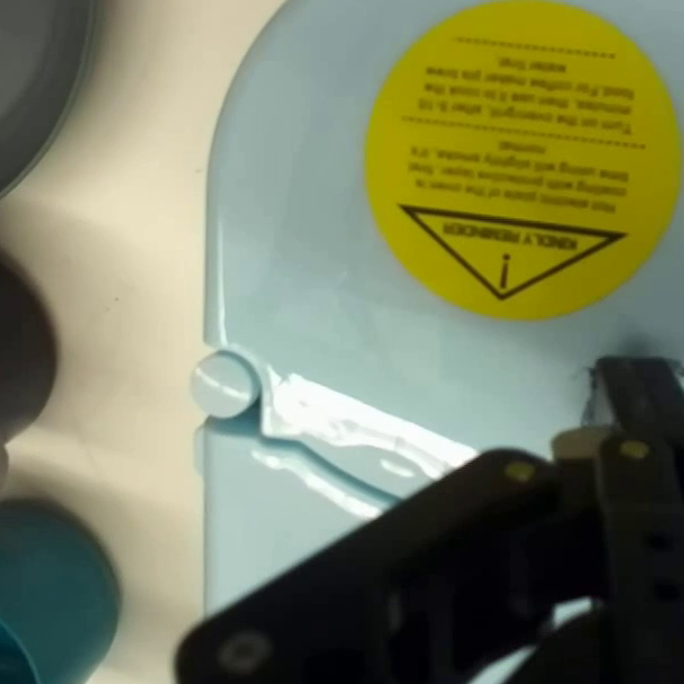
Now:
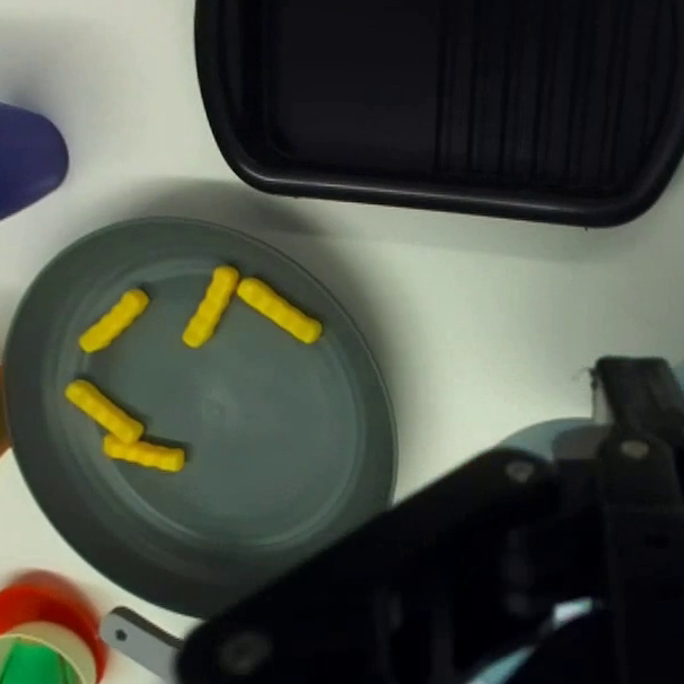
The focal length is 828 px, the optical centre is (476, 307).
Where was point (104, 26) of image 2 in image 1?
out of view
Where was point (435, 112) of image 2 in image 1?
out of view
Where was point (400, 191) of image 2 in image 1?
out of view
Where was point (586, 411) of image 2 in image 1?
[354, 73]
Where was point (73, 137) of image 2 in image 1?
out of view
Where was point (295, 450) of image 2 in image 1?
out of view
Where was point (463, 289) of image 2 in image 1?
out of view
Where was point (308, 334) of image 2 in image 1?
out of view
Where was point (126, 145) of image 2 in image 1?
out of view
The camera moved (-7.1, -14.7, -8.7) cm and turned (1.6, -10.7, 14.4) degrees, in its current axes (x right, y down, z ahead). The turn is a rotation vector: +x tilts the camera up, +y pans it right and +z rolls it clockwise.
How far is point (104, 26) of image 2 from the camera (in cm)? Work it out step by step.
In image 1: out of view, so can't triangulate
Estimated depth ≈ 47.4 cm
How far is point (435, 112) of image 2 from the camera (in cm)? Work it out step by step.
In image 1: out of view, so can't triangulate
Estimated depth ≈ 44.5 cm
